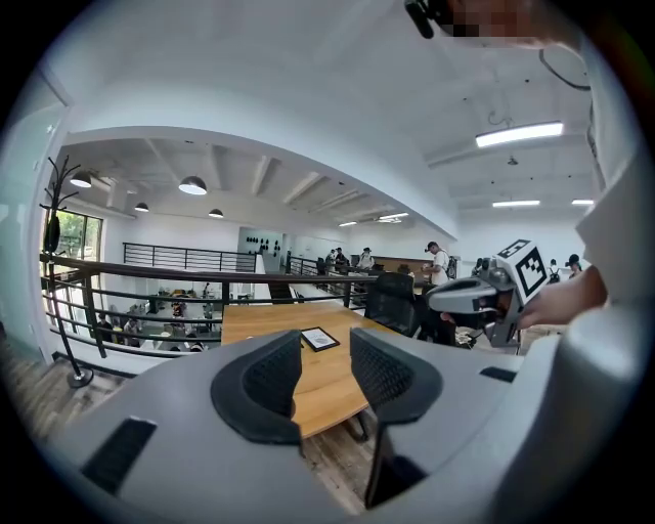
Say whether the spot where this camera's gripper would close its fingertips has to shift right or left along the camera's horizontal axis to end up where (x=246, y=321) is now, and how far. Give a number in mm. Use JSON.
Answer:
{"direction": "left", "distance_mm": 496}

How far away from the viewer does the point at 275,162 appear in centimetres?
386.1

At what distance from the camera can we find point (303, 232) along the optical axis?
7292 millimetres

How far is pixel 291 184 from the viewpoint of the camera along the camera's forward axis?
5252mm

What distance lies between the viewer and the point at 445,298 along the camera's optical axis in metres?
0.19

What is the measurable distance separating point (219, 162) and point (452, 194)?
269.21 inches

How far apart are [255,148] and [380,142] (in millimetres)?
1857

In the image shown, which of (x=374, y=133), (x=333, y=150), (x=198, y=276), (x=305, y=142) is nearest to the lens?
(x=198, y=276)

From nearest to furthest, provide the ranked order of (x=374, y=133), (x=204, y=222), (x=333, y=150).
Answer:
(x=333, y=150)
(x=374, y=133)
(x=204, y=222)

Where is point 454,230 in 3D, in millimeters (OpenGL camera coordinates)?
(4050, 851, -3980)

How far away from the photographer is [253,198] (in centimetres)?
598.9

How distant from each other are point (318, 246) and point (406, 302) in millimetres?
6281

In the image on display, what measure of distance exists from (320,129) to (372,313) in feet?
6.40

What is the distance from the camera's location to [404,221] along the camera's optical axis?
19.665ft

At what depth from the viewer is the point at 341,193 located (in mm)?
5419

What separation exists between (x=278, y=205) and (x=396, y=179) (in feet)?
18.40

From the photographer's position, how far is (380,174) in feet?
6.42

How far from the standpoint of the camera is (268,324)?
0.86 meters

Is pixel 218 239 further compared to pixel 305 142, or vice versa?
pixel 218 239

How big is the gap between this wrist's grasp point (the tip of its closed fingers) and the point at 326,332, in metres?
0.86

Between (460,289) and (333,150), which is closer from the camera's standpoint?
(460,289)

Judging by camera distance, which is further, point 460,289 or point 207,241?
point 207,241

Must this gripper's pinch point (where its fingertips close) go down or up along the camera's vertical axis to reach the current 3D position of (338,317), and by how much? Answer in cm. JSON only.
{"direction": "down", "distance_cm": 40.2}

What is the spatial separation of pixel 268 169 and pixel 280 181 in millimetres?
822

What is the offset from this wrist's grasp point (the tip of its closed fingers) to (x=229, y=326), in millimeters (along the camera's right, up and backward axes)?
(-547, -336, -633)

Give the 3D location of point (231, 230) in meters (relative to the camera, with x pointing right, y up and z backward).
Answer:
(-3.889, 1.122, -5.772)

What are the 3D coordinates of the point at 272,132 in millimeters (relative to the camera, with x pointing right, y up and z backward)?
(-488, 1156, -1148)
